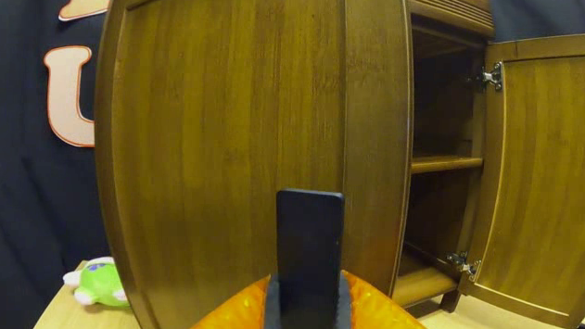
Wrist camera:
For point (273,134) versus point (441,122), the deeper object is point (441,122).
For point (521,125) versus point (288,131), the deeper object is point (521,125).
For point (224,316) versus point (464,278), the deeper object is point (464,278).
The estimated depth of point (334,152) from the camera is 15.9 centimetres.
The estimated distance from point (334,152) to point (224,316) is 10.8 centimetres.
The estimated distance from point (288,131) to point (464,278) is 54.5 centimetres.
